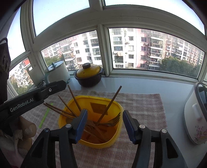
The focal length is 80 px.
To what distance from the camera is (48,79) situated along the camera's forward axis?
41.9 centimetres

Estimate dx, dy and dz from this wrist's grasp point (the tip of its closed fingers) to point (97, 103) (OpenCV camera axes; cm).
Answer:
(-1.9, -0.1, 8.4)

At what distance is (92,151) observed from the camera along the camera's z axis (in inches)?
8.07

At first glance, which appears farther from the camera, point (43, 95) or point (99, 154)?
point (99, 154)

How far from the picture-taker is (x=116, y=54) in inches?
18.42

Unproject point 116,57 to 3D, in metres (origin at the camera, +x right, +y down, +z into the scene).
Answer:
(0.080, -0.208, 0.483)

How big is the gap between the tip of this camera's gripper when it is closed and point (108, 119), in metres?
0.13

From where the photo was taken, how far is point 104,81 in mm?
492

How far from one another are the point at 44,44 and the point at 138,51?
2.390ft

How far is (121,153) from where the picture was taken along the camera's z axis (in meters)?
0.19

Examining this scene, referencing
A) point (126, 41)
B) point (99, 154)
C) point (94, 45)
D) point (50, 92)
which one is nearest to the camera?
point (50, 92)

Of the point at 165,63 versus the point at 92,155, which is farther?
the point at 165,63

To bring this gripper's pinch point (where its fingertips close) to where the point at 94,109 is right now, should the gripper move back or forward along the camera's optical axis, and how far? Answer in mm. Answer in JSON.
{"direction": "forward", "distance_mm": 107}

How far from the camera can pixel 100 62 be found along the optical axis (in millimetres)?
534

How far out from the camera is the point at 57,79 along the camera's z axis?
464mm

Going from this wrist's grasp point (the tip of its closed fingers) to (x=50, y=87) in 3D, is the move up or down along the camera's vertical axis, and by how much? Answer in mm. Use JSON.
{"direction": "up", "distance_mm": 41}

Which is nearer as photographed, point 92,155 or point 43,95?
point 43,95

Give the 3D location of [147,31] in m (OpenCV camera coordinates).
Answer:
(0.246, -0.335, 0.306)

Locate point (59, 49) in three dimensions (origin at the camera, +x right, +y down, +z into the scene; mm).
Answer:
(-367, -331, 514)

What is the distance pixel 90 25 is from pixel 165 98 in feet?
1.80

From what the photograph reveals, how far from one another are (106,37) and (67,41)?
0.30 meters

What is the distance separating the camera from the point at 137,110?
303mm

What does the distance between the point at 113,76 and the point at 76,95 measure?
0.866 feet

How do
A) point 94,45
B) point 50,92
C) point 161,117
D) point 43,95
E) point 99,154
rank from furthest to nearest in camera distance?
point 94,45
point 161,117
point 99,154
point 50,92
point 43,95

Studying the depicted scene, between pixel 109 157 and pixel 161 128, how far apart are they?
0.711ft

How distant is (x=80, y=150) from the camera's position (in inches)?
8.23

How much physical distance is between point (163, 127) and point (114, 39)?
0.51m
